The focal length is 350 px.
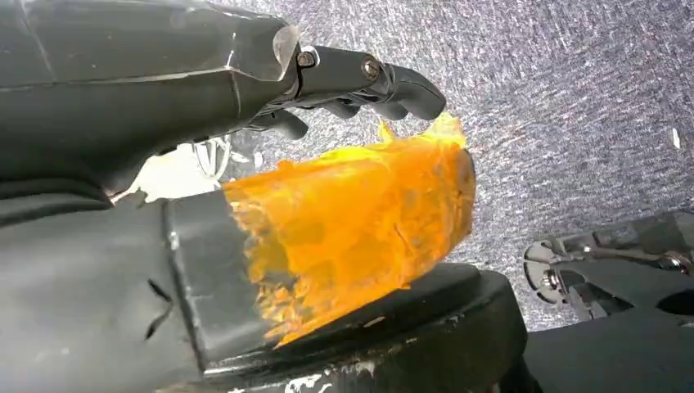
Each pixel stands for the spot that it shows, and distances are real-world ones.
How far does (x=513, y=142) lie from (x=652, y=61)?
0.168 m

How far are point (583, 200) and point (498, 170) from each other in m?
0.115

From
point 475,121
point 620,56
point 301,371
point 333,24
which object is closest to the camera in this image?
point 301,371

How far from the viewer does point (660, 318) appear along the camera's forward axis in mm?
140

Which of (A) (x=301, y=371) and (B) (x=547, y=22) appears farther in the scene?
(B) (x=547, y=22)

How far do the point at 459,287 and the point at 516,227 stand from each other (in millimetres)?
464

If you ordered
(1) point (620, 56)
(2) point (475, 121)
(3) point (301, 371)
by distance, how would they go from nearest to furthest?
1. (3) point (301, 371)
2. (1) point (620, 56)
3. (2) point (475, 121)

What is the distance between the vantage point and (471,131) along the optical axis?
0.534 metres

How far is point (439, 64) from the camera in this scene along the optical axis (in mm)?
561

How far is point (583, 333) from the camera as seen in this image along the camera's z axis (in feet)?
0.462

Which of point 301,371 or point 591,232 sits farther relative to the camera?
point 591,232

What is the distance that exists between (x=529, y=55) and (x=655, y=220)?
0.834 ft

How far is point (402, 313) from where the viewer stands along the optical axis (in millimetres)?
77

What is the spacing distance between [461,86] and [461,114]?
4.2cm

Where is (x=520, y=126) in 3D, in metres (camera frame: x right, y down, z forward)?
(0.232, -0.100, 0.486)

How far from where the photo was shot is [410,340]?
69 mm

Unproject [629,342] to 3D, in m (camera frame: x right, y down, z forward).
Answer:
(0.099, 0.052, 0.124)

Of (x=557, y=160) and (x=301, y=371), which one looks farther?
(x=557, y=160)

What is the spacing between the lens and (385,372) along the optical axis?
0.065 m

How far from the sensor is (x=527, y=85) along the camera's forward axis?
47.4 centimetres

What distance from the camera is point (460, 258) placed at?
57.0 cm

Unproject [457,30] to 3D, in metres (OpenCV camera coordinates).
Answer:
(0.159, -0.258, 0.535)

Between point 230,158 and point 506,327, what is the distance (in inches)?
40.59
